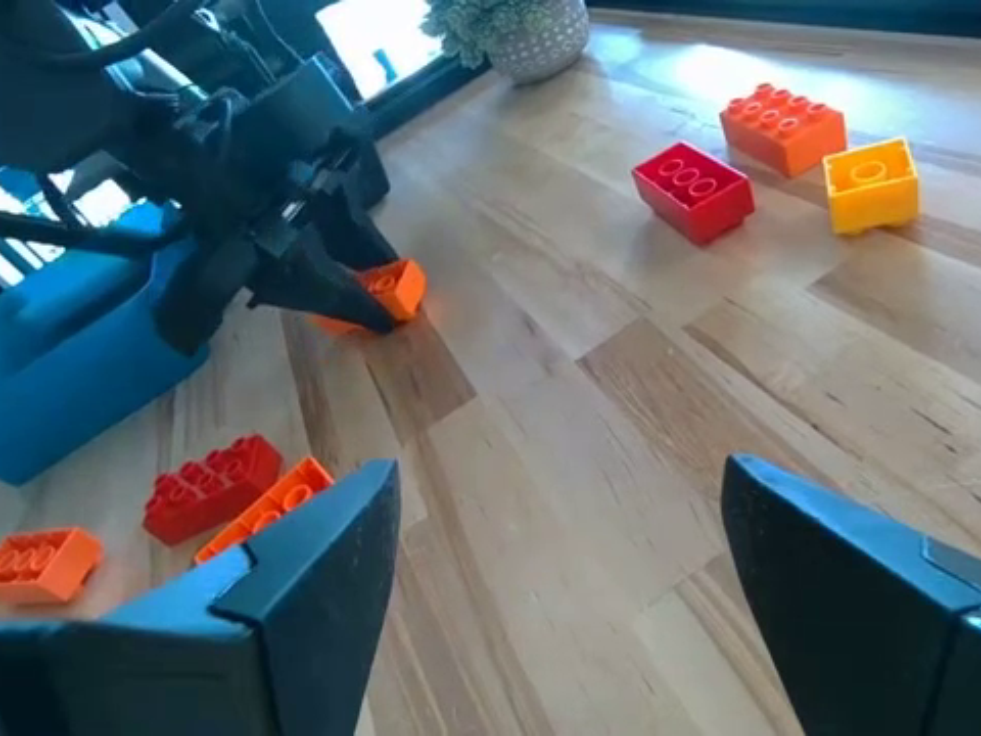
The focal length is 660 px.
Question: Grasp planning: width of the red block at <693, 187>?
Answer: Around 1.4 inches across.

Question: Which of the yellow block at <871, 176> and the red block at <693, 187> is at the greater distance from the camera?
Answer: The red block is the more distant one.

